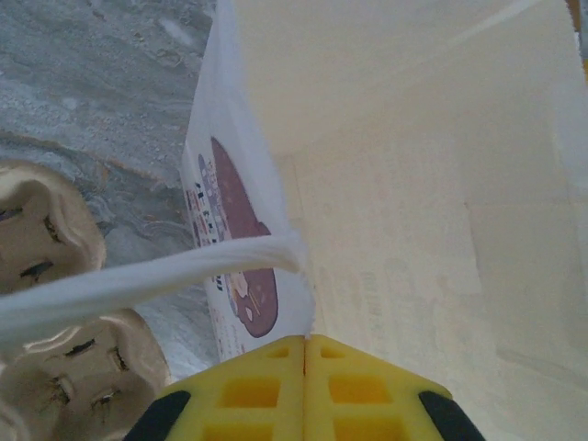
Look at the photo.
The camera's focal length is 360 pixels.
Operator: How far off is the spot at (11, 283) from whoever took this picture (m)?
Robot: ~0.265 m
Operator: How far off is the spot at (221, 371) from whoever took this picture (m)?
Robot: ~0.070 m
Operator: How far off is the spot at (145, 26) from whoever took this picture (m)?
Robot: ~0.324 m
Operator: How far off is the spot at (63, 240) from whoever took this picture (m)?
Robot: ~0.260 m
Operator: How far off is the spot at (39, 93) from whoever took this picture (m)?
Robot: ~0.293 m
Operator: How far off is the spot at (119, 183) from whoever took this picture (m)?
Robot: ~0.313 m
